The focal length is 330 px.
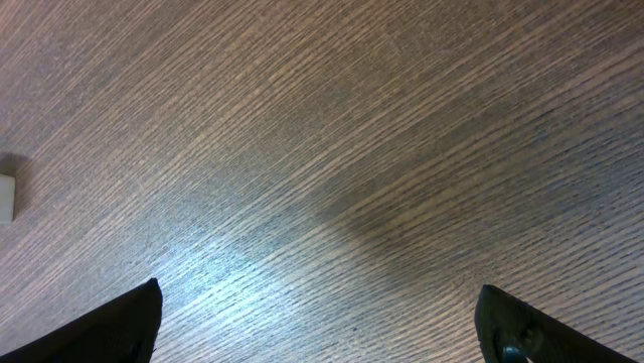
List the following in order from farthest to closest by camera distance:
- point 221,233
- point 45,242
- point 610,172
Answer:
point 45,242 → point 221,233 → point 610,172

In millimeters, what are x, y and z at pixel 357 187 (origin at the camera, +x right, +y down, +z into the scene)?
(17, 3, 144)

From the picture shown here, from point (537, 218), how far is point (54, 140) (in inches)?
10.38

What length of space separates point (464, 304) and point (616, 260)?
5.4 centimetres

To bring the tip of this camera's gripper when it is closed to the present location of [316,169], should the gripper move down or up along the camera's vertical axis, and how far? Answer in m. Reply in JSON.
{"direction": "up", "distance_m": 0.040}

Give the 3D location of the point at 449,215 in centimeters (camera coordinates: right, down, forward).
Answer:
(5.3, 1.4, 13.3)

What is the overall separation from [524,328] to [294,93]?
12.4 cm

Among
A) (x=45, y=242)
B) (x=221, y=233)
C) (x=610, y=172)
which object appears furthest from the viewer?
(x=45, y=242)

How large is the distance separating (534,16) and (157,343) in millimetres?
235

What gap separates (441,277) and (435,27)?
0.103m

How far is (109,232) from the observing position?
7.41 inches

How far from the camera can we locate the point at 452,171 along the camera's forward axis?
0.434 ft

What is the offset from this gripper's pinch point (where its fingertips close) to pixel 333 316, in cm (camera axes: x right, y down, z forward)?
(0.7, 2.6, 5.3)

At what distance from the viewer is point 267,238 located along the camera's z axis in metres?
0.157

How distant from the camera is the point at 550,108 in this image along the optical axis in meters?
0.122

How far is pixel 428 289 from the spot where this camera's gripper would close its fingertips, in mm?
62

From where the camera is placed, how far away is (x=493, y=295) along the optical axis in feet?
0.284

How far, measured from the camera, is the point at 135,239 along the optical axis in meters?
0.182

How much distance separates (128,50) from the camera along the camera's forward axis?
0.603 ft

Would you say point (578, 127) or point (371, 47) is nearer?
point (578, 127)

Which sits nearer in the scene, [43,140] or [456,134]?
[456,134]

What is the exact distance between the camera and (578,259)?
0.119 m

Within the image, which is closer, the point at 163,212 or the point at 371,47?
the point at 371,47

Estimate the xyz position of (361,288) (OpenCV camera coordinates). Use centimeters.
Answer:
(1.9, 4.8, 14.3)

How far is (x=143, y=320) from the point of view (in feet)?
0.280

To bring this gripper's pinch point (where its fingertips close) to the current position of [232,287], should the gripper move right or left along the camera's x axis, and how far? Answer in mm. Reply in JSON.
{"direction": "left", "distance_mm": 43}

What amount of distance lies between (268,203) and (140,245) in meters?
0.083
